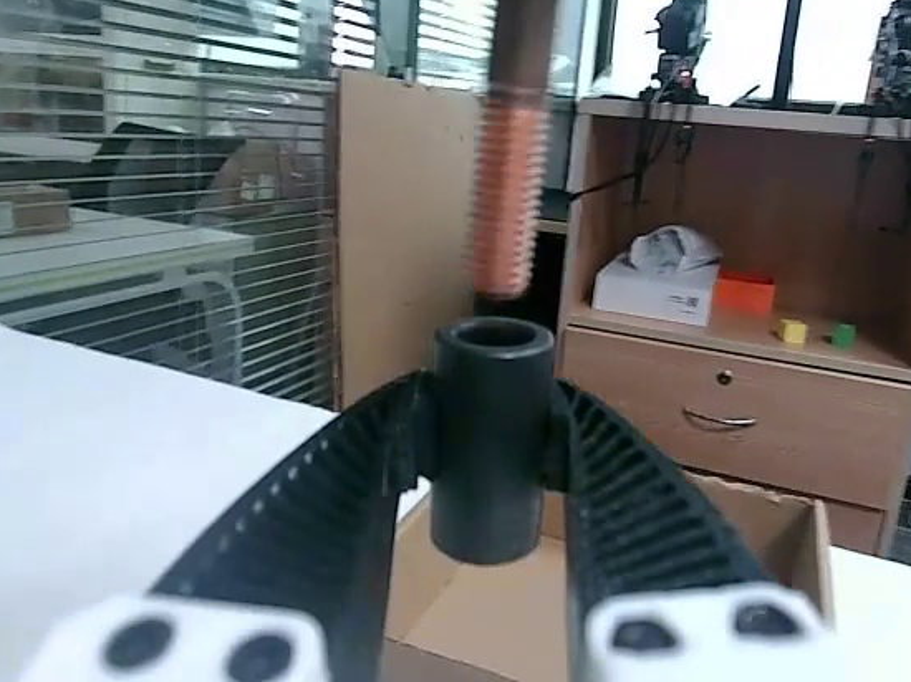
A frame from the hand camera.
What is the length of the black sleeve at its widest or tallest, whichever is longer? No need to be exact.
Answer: 45 mm
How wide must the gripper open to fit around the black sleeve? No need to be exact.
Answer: 19 mm
